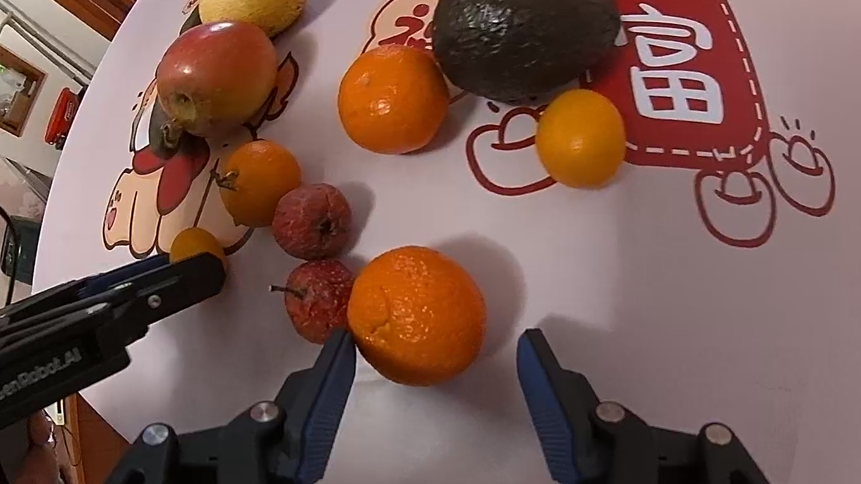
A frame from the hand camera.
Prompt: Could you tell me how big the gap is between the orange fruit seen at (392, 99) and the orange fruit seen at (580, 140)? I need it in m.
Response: 0.04

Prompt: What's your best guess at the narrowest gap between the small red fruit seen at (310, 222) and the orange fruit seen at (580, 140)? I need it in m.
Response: 0.07

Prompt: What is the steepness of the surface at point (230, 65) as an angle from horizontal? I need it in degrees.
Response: 65

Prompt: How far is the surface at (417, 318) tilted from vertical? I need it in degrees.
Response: 84

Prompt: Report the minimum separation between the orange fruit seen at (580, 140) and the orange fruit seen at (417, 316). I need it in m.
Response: 0.04

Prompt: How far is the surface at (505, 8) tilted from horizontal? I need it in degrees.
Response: 19

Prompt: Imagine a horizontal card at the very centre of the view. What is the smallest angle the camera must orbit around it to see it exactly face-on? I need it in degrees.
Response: 22

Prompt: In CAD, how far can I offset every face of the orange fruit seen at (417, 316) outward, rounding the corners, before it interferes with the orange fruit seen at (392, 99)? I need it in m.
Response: 0.04

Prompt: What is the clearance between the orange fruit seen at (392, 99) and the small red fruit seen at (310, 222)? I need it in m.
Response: 0.02

